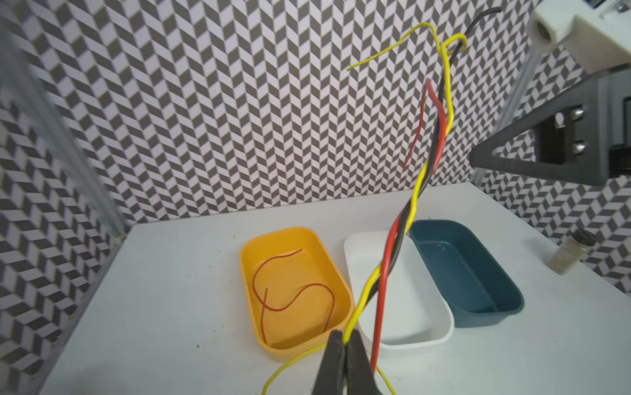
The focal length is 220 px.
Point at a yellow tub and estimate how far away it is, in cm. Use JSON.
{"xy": [276, 353], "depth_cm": 32.6}
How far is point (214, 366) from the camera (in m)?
0.342
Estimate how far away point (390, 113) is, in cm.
62.7
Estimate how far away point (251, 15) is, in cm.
41.7
